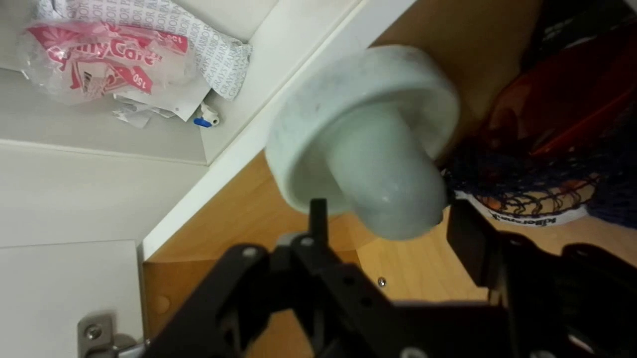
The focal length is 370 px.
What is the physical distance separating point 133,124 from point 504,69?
73.9cm

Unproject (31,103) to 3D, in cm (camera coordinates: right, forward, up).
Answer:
(-50.2, 63.3, 13.3)

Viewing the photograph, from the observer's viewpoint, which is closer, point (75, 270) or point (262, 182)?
point (262, 182)

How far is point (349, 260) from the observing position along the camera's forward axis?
1.561 ft

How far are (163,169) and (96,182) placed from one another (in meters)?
0.13

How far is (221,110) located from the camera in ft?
2.64

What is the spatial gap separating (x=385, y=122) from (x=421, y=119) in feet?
0.10

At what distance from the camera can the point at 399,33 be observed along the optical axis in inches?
5.90

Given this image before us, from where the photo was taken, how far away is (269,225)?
0.30 m

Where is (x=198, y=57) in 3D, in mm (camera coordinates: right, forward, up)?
(-235, 701, 235)

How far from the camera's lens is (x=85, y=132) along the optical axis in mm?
679

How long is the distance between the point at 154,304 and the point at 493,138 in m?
0.28

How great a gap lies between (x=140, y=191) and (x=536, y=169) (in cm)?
69.2

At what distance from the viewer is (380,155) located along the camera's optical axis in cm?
14.7

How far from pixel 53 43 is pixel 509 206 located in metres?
0.63

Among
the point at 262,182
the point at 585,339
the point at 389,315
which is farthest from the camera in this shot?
the point at 262,182

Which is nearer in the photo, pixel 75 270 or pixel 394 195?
pixel 394 195

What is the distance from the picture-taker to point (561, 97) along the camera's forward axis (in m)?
0.19

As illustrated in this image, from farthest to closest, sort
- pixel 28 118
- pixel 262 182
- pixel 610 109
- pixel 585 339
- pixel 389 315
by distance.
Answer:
pixel 28 118, pixel 262 182, pixel 610 109, pixel 585 339, pixel 389 315

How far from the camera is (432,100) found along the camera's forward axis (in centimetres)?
16.1

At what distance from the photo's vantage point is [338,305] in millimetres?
87

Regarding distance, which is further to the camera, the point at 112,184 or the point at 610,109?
the point at 112,184

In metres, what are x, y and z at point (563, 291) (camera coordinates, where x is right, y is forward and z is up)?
(0.076, 0.115, -0.035)
